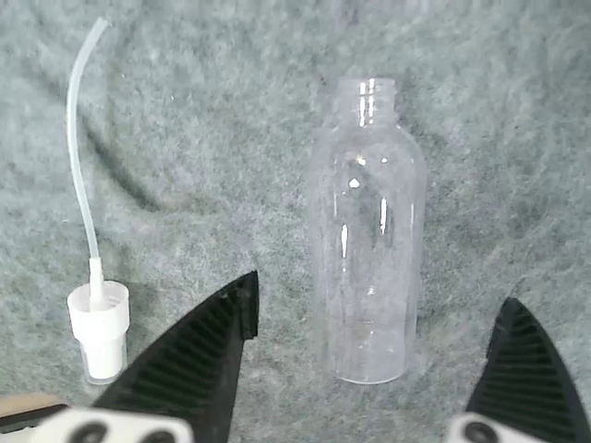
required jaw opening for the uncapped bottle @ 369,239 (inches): 2.0
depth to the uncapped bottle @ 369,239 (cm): 18.9
